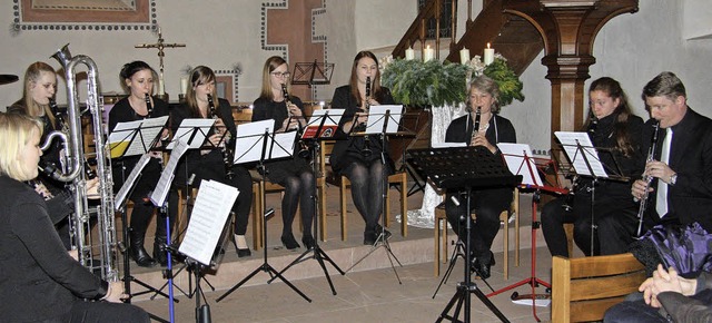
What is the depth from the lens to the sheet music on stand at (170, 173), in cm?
370.5
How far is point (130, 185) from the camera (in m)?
3.600
